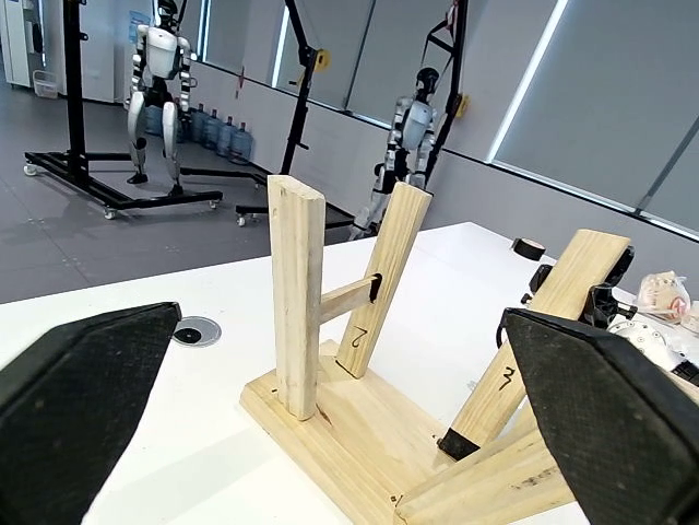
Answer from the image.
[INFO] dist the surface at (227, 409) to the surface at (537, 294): 31 centimeters
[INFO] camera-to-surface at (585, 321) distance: 27 centimeters
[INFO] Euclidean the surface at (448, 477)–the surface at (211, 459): 19 centimeters
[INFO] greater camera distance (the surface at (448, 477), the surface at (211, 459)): the surface at (211, 459)
